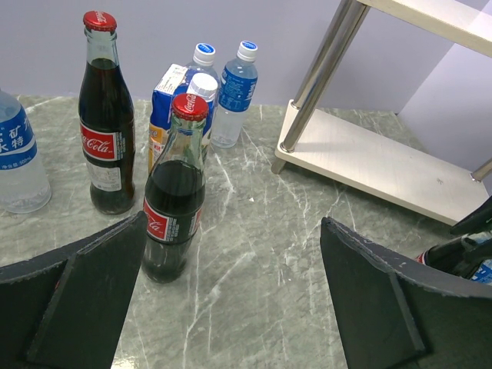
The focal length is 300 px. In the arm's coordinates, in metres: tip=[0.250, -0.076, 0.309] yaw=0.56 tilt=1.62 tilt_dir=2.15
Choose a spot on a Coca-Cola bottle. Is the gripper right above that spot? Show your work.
Coca-Cola bottle: pixel (104, 100)
Going straight down, the gripper lands at: (172, 360)
Gap right in the picture ≈ -0.126 m
Gap up in the picture ≈ 0.192 m
Picture right, in the arm's axes = (cos(yaw), sin(yaw)) = (cos(0.56), sin(0.56)) = (0.847, 0.531)
Picture up, in the arm's axes = (-sin(yaw), cos(yaw)) = (-0.531, 0.847)
Move = gap right × picture right + gap up × picture up = -0.126 × (0.847, 0.531) + 0.192 × (-0.531, 0.847) = (-0.209, 0.096) m
Goal = tip + move = (0.250, -0.076) + (-0.209, 0.096) = (0.041, 0.020) m
Length of the move = √((-0.209)² + 0.096²) = 0.230 m
Lined up (within 0.02 m)? 0.230 ≥ 0.02, so no
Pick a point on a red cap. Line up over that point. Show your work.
Red cap: pixel (98, 21)
Going straight down, the gripper lands at: (172, 360)
Gap right in the picture ≈ -0.131 m
Gap up in the picture ≈ 0.201 m
Picture right, in the arm's axes = (cos(yaw), sin(yaw)) = (cos(0.56), sin(0.56)) = (0.847, 0.531)
Picture up, in the arm's axes = (-sin(yaw), cos(yaw)) = (-0.531, 0.847)
Move = gap right × picture right + gap up × picture up = -0.131 × (0.847, 0.531) + 0.201 × (-0.531, 0.847) = (-0.218, 0.101) m
Goal = tip + move = (0.250, -0.076) + (-0.218, 0.101) = (0.032, 0.025) m
Length of the move = √((-0.218)² + 0.101²) = 0.240 m
Lined up to begin with (within 0.02 m)? 0.240 ≥ 0.02, so no
